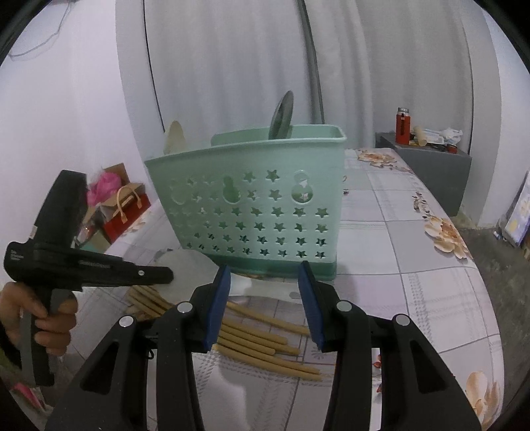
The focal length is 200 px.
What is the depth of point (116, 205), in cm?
90.2
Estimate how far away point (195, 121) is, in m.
1.129
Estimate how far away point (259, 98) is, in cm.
99.1
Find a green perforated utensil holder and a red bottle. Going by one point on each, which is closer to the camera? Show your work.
Green perforated utensil holder: pixel (254, 202), depth ~ 17.0 cm
Red bottle: pixel (401, 117), depth ~ 73.7 cm
Depths: 17.0 < 73.7
Answer: green perforated utensil holder
